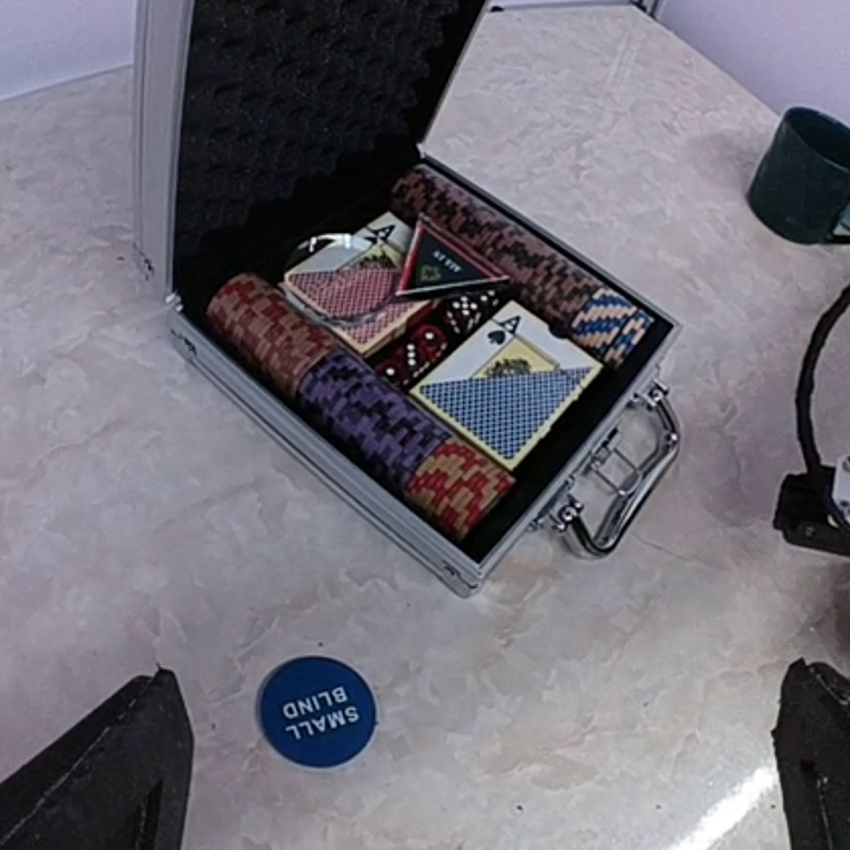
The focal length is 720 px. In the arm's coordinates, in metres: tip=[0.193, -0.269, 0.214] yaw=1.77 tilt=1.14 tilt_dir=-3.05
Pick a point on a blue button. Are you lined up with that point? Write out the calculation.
Blue button: at (317, 709)
Where the gripper would land if lowered vertically: (365, 803)
Offset right in the picture ≈ -0.022 m
Offset up in the picture ≈ 0.039 m
Picture right, in the arm's axes = (cos(yaw), sin(yaw)) = (cos(1.77), sin(1.77)) = (-0.198, 0.980)
Picture up, in the arm's axes = (-sin(yaw), cos(yaw)) = (-0.980, -0.198)
Move = offset right × picture right + offset up × picture up = -0.022 × (-0.198, 0.980) + 0.039 × (-0.980, -0.198) = (-0.034, -0.029) m
Goal = tip + move = (0.193, -0.269) + (-0.034, -0.029) = (0.159, -0.298) m
Length of the move = √((-0.034)² + (-0.029)²) = 0.045 m
Lined up (within 0.02 m)? 0.045 ≥ 0.02, so no
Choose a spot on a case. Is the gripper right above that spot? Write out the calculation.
Case: at (313, 7)
Where the gripper would land if lowered vertically: (365, 803)
Offset right in the picture ≈ -0.059 m
Offset up in the picture ≈ 0.267 m
Picture right, in the arm's axes = (cos(yaw), sin(yaw)) = (cos(1.77), sin(1.77)) = (-0.198, 0.980)
Picture up, in the arm's axes = (-sin(yaw), cos(yaw)) = (-0.980, -0.198)
Move = offset right × picture right + offset up × picture up = -0.059 × (-0.198, 0.980) + 0.267 × (-0.980, -0.198) = (-0.250, -0.111) m
Goal = tip + move = (0.193, -0.269) + (-0.250, -0.111) = (-0.057, -0.380) m
Length of the move = √((-0.250)² + (-0.111)²) = 0.274 m
Lined up (within 0.02 m)? 0.274 ≥ 0.02, so no
